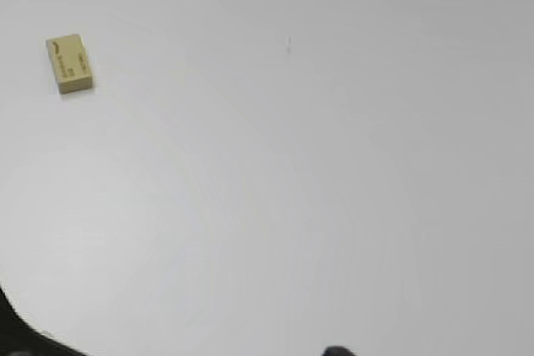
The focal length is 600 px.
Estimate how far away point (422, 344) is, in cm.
32.8
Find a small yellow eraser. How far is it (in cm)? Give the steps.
Position in the image: (70, 61)
Edge pixels: (63, 36), (77, 92)
Apparent size = sqrt((77 - 63)^2 + (92 - 36)^2) = 58 px
Physical size ≈ 3.5 cm
Distance from the camera = focal length * physical size / apparent size = 600 * 3.5 / 58 = 36.2 cm
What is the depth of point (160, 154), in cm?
35.5
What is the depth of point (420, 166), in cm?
36.5
